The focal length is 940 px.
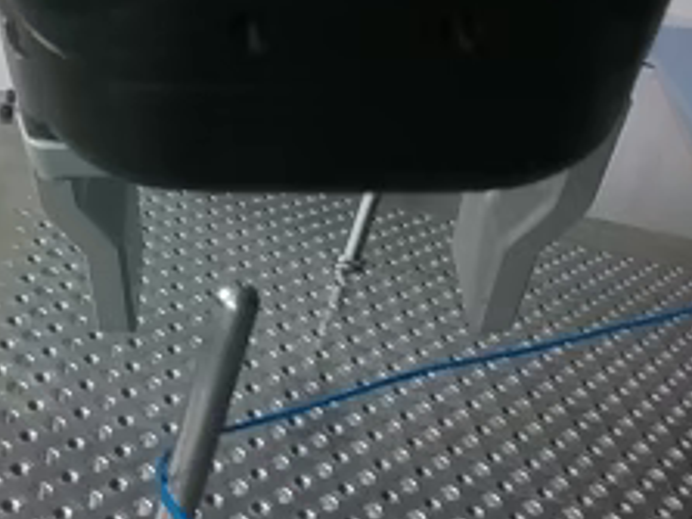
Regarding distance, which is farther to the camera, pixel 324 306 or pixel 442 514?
pixel 324 306

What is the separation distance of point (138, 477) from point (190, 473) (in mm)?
145

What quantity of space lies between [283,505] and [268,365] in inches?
3.81

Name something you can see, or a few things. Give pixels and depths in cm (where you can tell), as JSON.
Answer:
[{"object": "upright metal post", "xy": [193, 458], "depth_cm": 24.9}, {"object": "thin blue cable", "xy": [529, 352]}]

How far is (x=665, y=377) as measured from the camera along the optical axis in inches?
23.49

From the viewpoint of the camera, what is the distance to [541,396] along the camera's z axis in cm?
53.7

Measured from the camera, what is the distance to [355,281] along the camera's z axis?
587 mm

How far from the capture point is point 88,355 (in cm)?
44.3

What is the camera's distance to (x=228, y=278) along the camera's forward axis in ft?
1.784

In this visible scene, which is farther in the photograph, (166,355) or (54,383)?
(166,355)

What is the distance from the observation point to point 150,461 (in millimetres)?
394

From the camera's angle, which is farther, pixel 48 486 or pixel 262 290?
pixel 262 290

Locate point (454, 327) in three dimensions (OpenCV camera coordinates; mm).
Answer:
(64, 41, 573)

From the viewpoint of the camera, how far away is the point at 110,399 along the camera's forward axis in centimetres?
42.2

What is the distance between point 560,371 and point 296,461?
204mm

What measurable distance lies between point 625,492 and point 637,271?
27.9 centimetres

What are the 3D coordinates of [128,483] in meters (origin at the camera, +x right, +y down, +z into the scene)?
(-0.089, 0.092, 0.381)

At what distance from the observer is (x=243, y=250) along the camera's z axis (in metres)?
0.579
